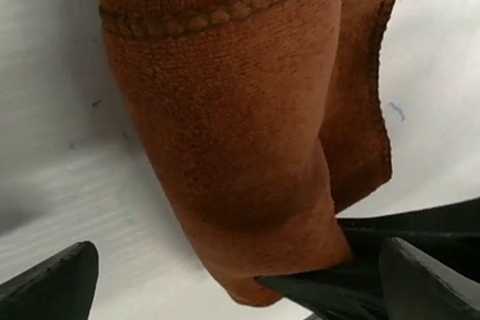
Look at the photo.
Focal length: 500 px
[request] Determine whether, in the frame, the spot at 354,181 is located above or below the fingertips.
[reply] In the frame, the spot at 354,181 is above the fingertips.
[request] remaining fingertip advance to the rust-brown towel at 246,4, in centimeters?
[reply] 1.7 cm or so.
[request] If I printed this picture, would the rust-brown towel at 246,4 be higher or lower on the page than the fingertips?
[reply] In the picture, the rust-brown towel at 246,4 appears higher than the fingertips.
